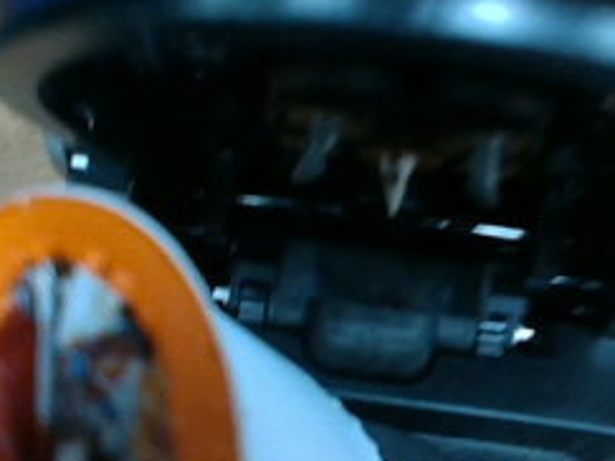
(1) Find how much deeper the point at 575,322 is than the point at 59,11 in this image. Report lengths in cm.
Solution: Approx. 8.0 centimeters.
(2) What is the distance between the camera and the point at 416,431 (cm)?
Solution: Approx. 13.7 centimeters.
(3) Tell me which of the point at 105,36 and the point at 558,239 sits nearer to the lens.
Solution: The point at 105,36.
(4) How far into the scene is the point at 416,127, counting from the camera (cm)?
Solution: Approx. 8.7 centimeters.
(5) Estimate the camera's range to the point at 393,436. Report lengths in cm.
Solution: Approx. 12.9 centimeters.
